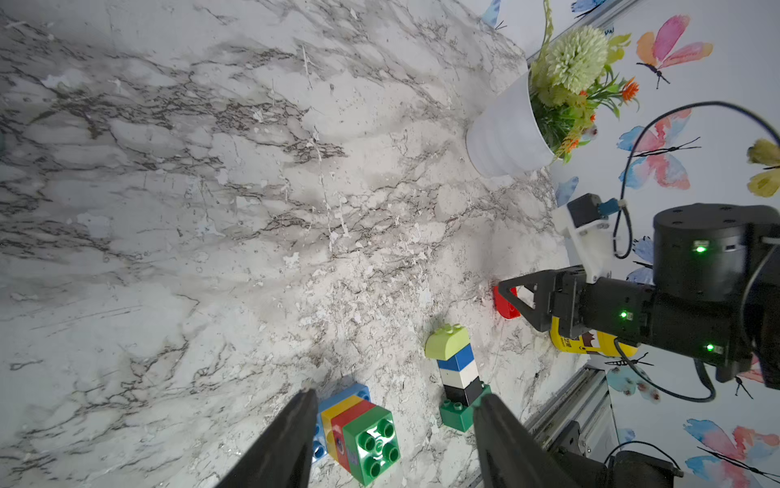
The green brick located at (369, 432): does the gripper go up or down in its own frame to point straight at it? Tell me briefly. You'd move down.
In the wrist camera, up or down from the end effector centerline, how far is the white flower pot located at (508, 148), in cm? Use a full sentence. Measured in the wrist cam image, the white flower pot located at (508, 148)'s vertical distance from the end effector's aim line is 3.1 cm up.
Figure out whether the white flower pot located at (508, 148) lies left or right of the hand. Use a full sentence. Horizontally, the white flower pot located at (508, 148) is offset from the gripper to the right.
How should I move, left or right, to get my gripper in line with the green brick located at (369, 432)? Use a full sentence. To bring the tool in line with the green brick located at (369, 432), nudge it left.
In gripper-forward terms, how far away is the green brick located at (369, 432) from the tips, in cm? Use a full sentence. In the pointing direction, the distance still to close between the jaws and the green brick located at (369, 432) is 5.1 cm.
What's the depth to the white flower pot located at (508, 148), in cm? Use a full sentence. The camera depth at the white flower pot located at (508, 148) is 39.2 cm.
